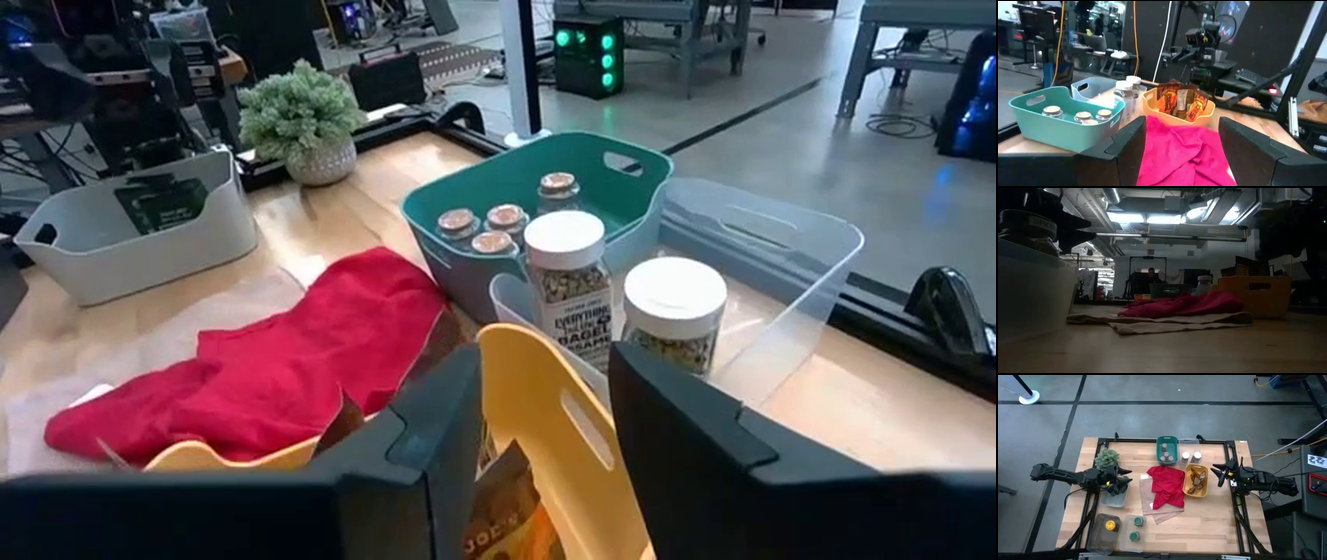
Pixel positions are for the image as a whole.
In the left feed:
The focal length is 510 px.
EE vertical move in image to aim at the yellow bin seen at (543, 420) ... down
tool tip to the yellow bin seen at (543, 420) along axis ... 13.8 cm
